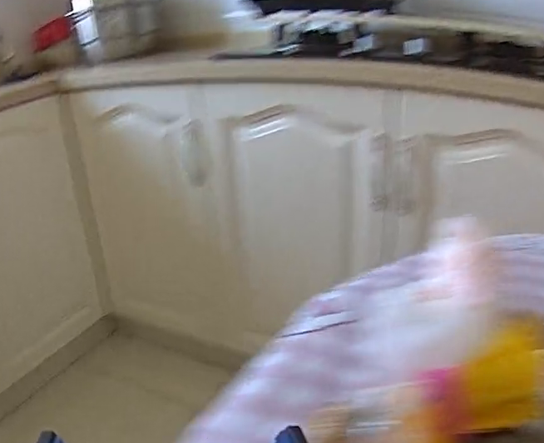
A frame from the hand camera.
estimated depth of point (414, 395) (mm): 194
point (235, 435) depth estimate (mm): 216
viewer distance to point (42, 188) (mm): 1162
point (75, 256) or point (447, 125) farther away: point (75, 256)
